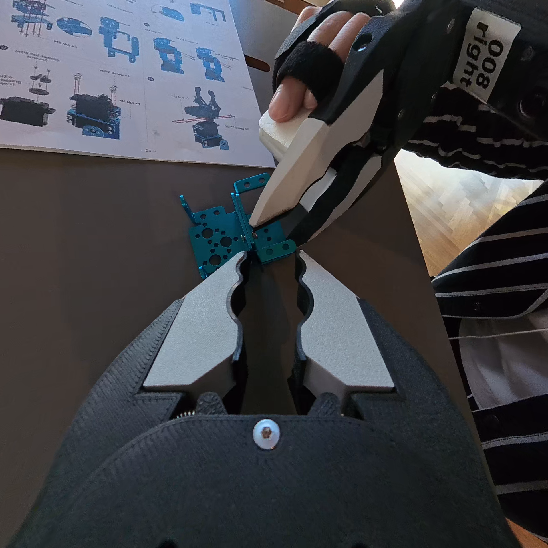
point (x=216, y=63) to point (x=23, y=466) depth separation: 6 inches
point (x=464, y=171) depth: 101 inches
point (x=2, y=52) distance from viewpoint: 7 inches
range point (x=464, y=171) to point (x=470, y=226): 34 inches
point (x=470, y=226) depth (from camera): 86 inches
d(point (x=2, y=52), point (x=34, y=163)): 4 inches
depth at point (x=144, y=286): 6 inches
viewer distance to point (x=34, y=163): 6 inches
